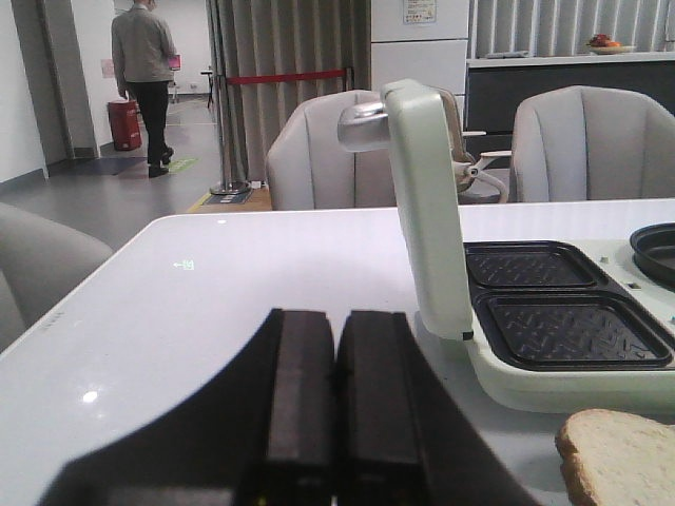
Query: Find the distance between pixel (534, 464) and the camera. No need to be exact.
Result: Somewhere near 35 cm.
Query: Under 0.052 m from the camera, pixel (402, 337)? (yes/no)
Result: No.
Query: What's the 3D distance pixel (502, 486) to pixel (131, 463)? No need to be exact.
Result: The distance is about 5 cm.
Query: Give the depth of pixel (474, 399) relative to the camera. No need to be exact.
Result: Estimated at 42 cm.
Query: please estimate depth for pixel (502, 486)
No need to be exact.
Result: Close to 7 cm.
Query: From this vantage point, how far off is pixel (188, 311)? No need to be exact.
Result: Close to 59 cm.
